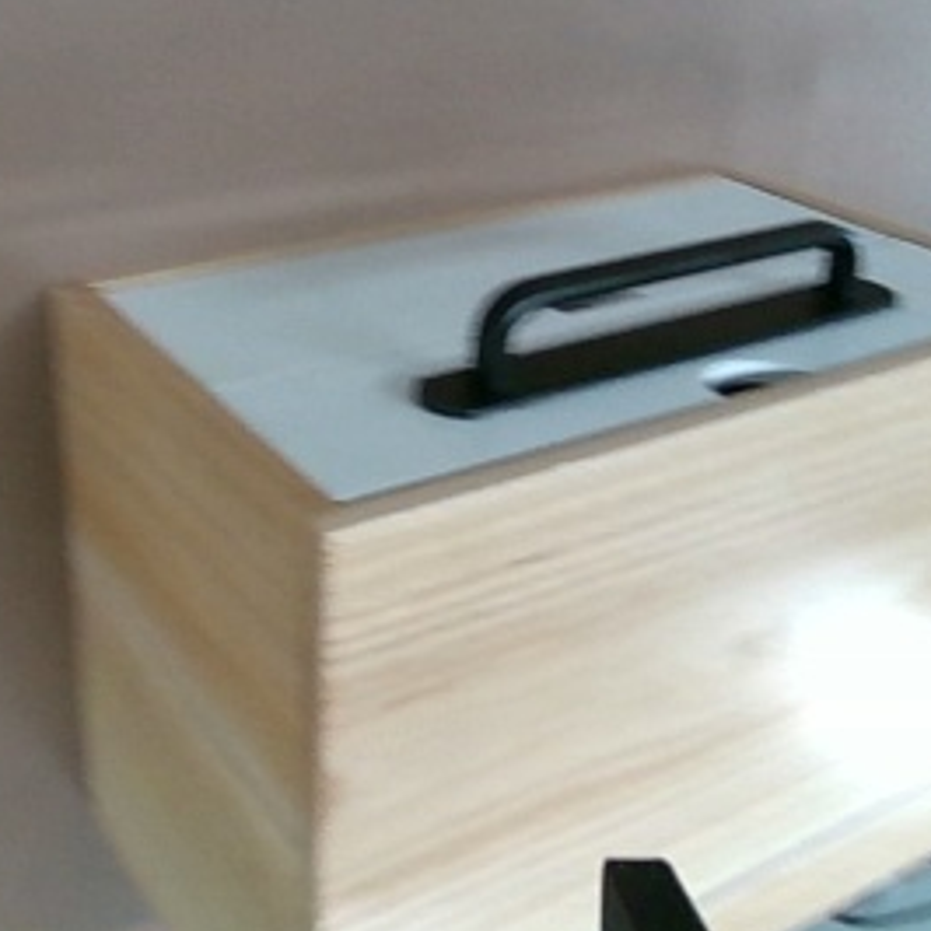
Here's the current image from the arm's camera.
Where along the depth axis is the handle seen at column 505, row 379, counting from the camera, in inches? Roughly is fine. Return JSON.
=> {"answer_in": 16}
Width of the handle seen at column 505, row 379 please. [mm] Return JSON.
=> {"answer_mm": 38}
